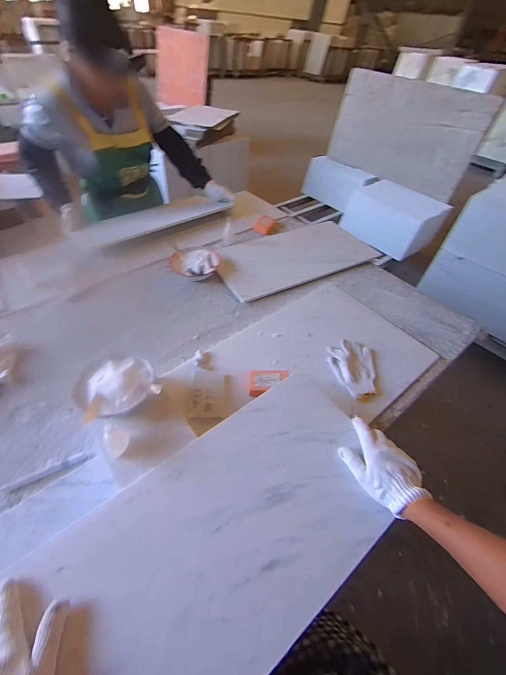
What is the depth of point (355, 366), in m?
0.788
